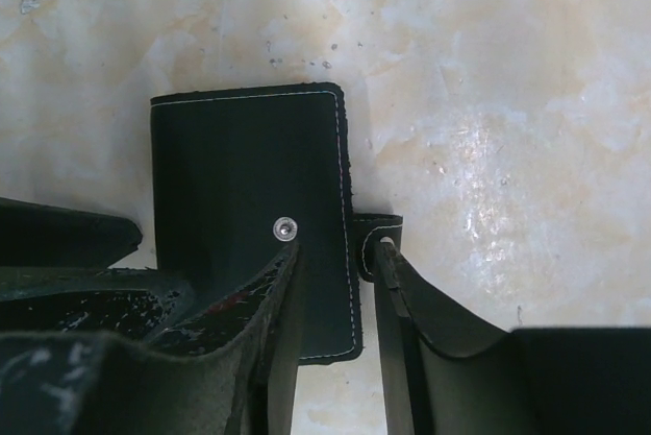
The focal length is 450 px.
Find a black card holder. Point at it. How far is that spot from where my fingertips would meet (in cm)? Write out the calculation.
Where the fingertips would meet: pixel (341, 249), depth ≈ 14.9 cm
Black card holder: pixel (247, 143), depth ≈ 16.6 cm
Ahead = object depth - fingertip depth = 16.6 - 14.9 = 1.7 cm
Right of the fingertips ≈ -3.5 cm
Down from the fingertips ≈ -3.7 cm
Distance = √(ahead² + right² + down²) = √(1.7² + (-3.5)² + (-3.7)²) = 5.4 cm
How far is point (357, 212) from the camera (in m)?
0.18
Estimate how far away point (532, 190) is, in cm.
18.3
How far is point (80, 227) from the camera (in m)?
0.17
